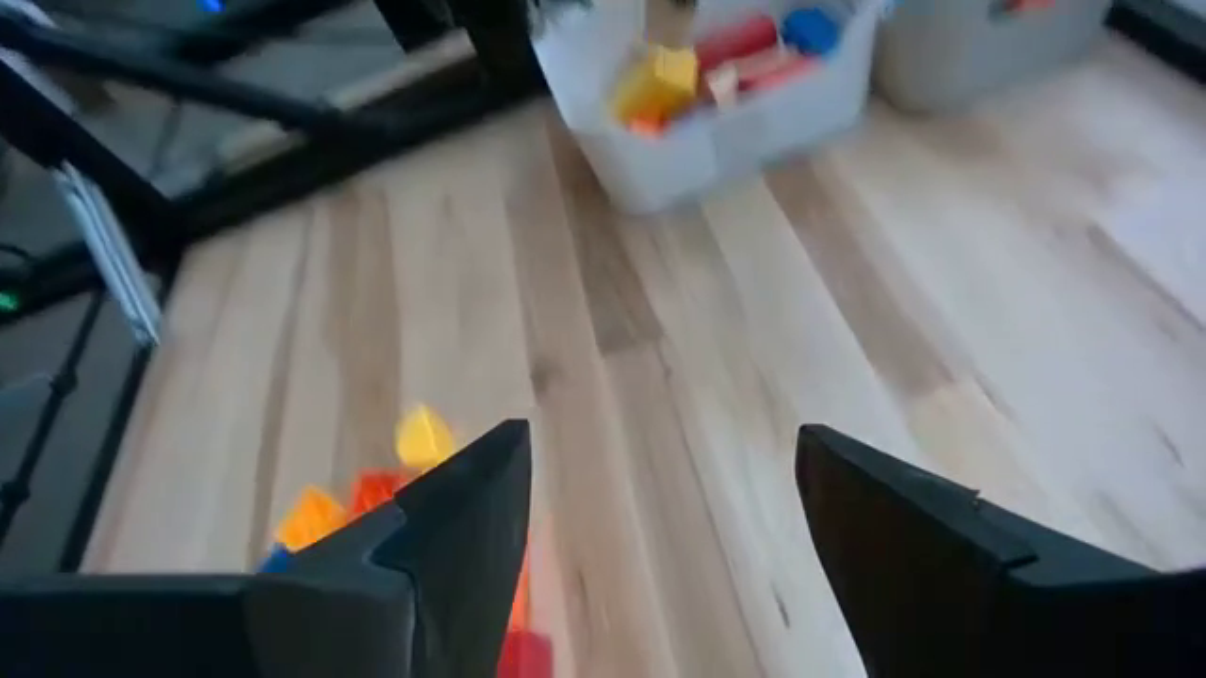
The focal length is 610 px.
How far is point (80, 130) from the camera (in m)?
0.485
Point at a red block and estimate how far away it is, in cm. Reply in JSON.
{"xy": [521, 648], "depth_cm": 25.2}
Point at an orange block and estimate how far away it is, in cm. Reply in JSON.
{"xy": [315, 516], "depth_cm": 32.7}
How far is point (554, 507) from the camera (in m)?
0.311
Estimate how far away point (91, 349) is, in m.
0.533
